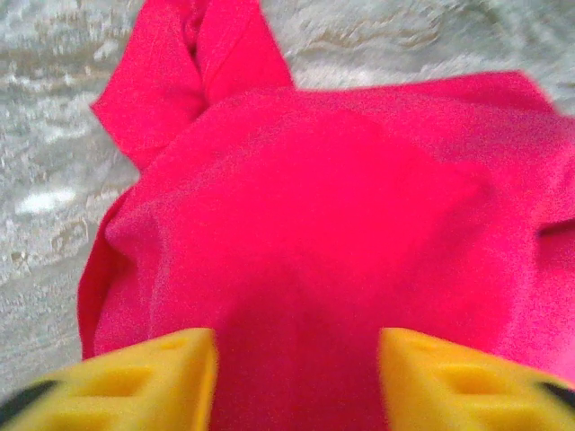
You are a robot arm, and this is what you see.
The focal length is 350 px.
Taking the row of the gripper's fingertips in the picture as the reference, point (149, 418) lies below it.
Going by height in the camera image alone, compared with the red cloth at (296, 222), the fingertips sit lower.
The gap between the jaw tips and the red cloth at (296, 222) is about 3.7 centimetres.
